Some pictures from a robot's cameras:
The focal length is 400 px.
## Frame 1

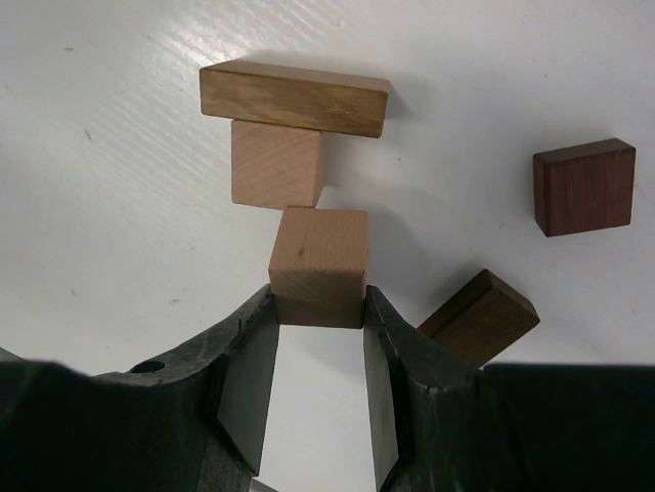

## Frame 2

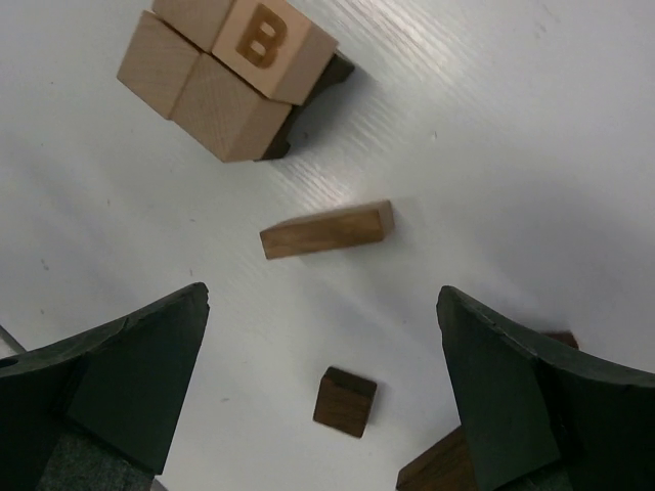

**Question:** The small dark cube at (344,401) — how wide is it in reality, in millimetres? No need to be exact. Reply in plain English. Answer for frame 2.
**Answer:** Around 30 mm across.

